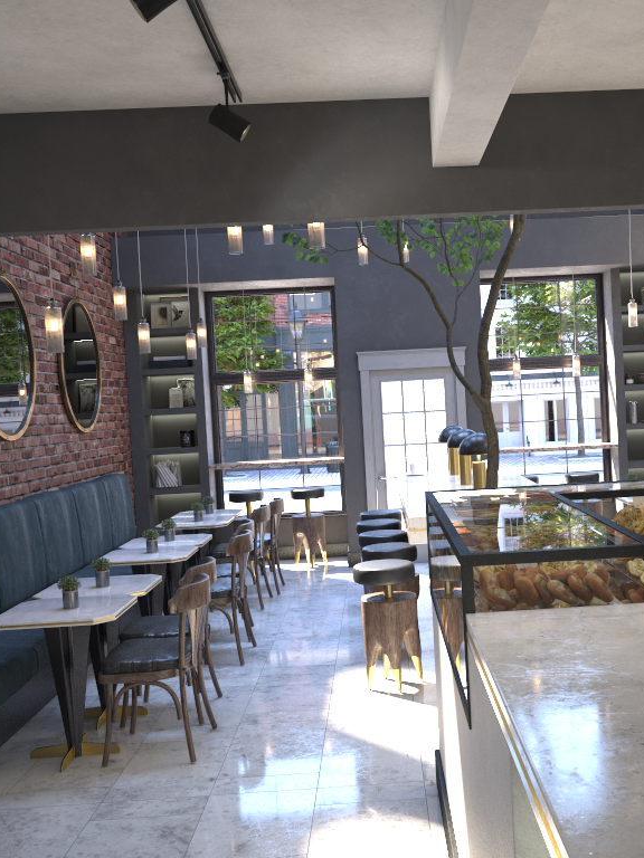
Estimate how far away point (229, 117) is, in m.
3.708
